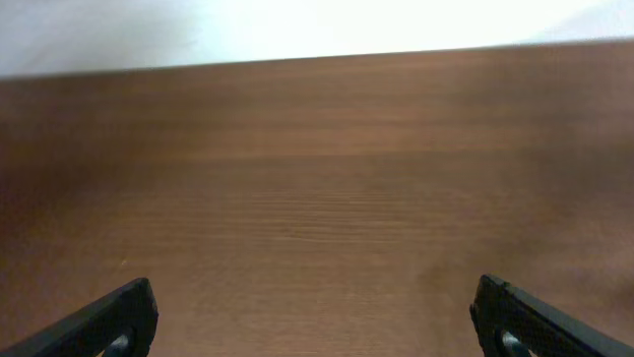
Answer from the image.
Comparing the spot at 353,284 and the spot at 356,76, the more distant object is the spot at 356,76.
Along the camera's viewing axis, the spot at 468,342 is 30.8 cm out.
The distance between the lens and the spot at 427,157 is 38.4 cm.
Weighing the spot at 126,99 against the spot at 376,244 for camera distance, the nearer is the spot at 376,244.
